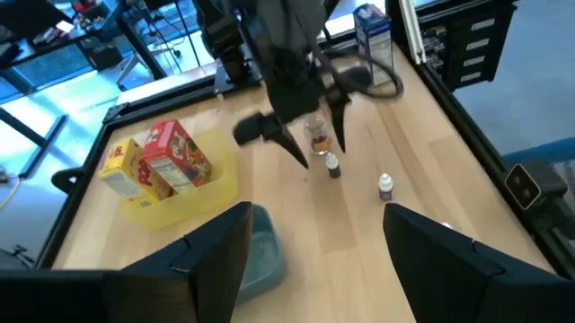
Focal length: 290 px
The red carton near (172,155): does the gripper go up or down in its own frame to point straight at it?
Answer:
Down.
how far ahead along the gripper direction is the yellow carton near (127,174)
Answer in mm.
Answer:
298 mm.
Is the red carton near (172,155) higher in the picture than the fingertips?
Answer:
Yes.
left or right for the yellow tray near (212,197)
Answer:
Left.
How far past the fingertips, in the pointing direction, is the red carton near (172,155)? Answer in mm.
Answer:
313 mm.
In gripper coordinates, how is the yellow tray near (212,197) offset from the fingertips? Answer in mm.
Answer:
133 mm to the left, then 150 mm down, then 315 mm forward.
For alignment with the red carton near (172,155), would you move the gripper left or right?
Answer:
Left.
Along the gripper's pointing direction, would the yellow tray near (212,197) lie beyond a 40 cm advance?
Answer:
No.
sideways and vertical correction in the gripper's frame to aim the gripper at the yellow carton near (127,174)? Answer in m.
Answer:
0.252 m to the left, then 0.104 m down.
